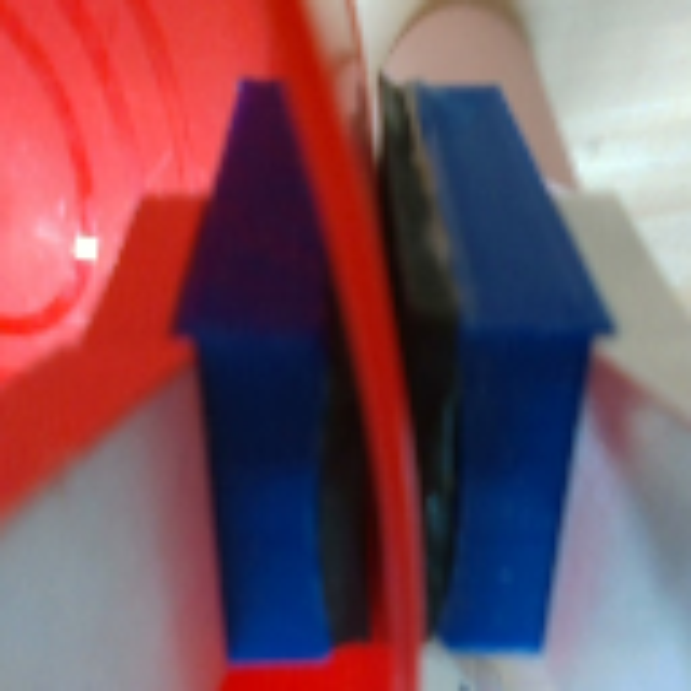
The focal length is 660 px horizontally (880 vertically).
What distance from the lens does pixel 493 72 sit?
0.799 feet

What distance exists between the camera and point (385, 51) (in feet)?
0.898

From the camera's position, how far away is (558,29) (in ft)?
0.896

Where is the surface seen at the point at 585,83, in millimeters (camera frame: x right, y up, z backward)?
(101, 82, -284)

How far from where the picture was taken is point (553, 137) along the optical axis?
0.767 ft

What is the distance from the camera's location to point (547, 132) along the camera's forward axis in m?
0.233

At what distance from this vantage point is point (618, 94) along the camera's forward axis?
0.941ft

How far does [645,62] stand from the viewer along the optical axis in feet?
0.921

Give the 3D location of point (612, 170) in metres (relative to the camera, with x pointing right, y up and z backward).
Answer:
(0.120, 0.059, -0.304)

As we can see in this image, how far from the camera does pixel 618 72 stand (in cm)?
28.2

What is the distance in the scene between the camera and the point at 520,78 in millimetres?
249

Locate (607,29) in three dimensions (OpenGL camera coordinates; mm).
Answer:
(106, 96, -273)
